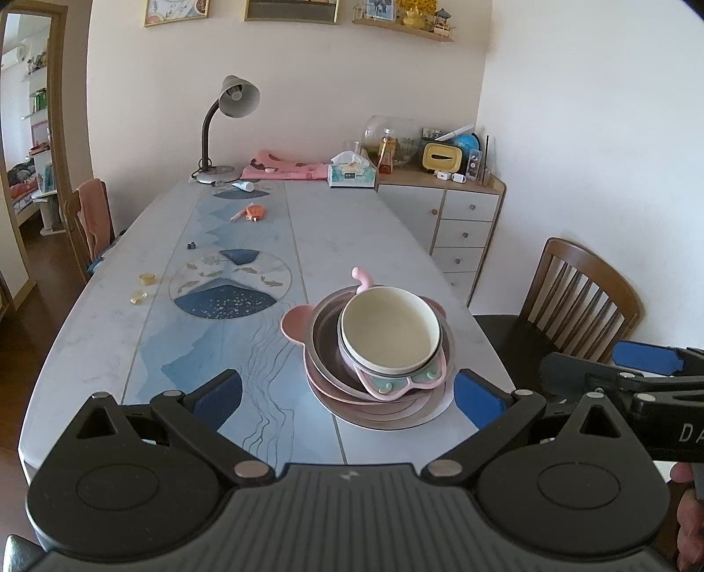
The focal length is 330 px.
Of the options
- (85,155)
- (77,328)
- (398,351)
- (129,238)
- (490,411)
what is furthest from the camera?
(85,155)

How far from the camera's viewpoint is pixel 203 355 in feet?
1.48

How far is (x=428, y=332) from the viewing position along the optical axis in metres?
0.37

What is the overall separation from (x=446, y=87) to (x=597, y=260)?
104.0 cm

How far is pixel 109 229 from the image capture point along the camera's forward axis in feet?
3.88

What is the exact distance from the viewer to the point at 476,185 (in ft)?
4.37

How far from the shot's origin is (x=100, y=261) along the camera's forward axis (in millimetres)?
1024

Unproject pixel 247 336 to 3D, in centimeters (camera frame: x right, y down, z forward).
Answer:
(-15.7, 6.7, 49.7)

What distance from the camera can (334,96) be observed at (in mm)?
1243

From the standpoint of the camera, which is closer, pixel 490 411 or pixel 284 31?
pixel 490 411

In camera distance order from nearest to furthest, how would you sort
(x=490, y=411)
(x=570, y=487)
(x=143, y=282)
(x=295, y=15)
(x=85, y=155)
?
(x=570, y=487) → (x=490, y=411) → (x=143, y=282) → (x=295, y=15) → (x=85, y=155)

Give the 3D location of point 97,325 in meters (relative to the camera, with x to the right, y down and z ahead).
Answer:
(-0.446, 0.057, 0.460)

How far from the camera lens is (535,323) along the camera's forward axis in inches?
43.66

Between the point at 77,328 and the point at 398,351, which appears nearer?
the point at 398,351

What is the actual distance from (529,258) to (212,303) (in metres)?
1.20

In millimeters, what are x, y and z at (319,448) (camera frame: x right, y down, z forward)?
(-34, 182, 356)

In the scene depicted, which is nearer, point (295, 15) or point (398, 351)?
point (398, 351)

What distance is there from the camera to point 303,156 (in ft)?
4.51

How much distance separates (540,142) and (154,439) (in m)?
1.42

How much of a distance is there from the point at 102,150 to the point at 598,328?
2.11m

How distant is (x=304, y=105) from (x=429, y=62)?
2.027 feet

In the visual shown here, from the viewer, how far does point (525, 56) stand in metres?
0.97

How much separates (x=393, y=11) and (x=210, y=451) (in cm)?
151.5
